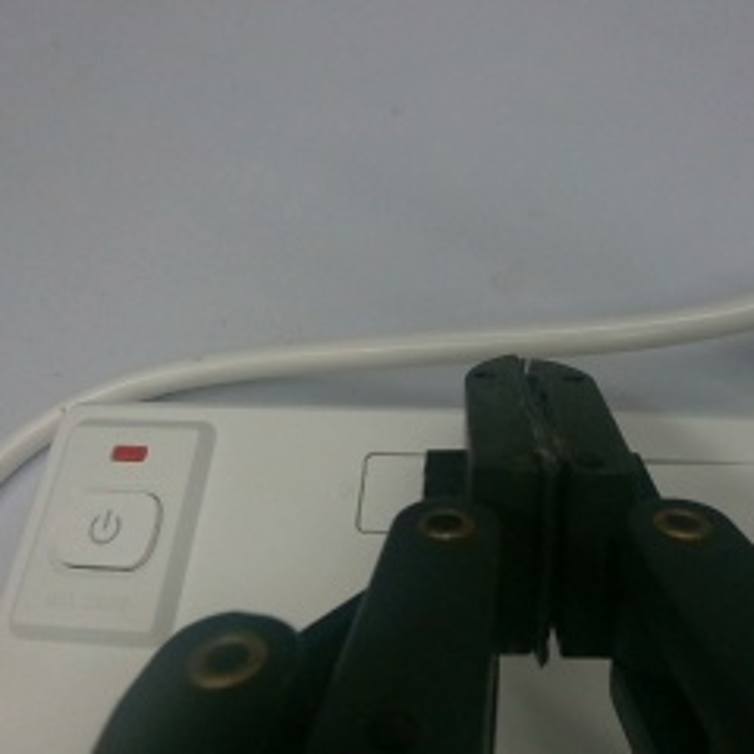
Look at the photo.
Suppose the white power strip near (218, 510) gets nudged to the left in the picture; would it end up more centred? -> No.
If the gripper is at the image centre, which way, right or left, must it move in the image to reach the power button near (111, 519)? -> Left.
Facing the lens head-on, would the white power strip be off to your right or left? -> Right.
